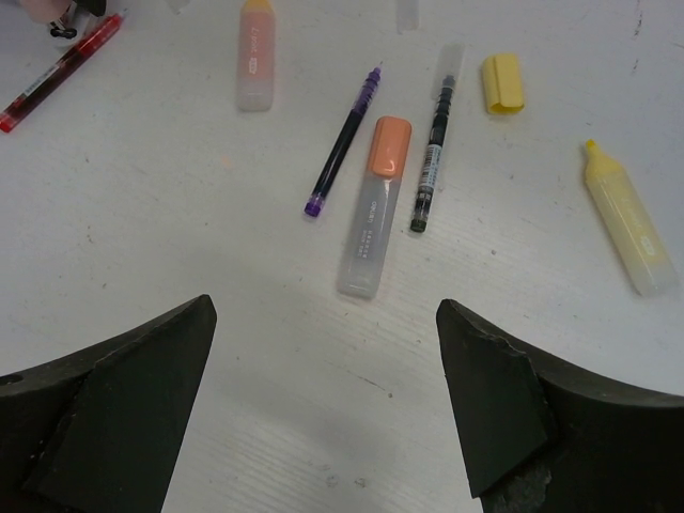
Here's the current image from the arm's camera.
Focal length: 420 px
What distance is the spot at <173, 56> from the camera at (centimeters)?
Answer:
29.9 centimeters.
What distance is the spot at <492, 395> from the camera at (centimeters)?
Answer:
10.0 centimeters.
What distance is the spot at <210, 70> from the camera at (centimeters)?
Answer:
29.6 centimeters.
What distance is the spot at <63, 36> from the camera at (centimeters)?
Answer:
30.3 centimeters.
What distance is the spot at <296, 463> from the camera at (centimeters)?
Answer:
22.8 centimeters.
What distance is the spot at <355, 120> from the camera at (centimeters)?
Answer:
27.5 centimeters.
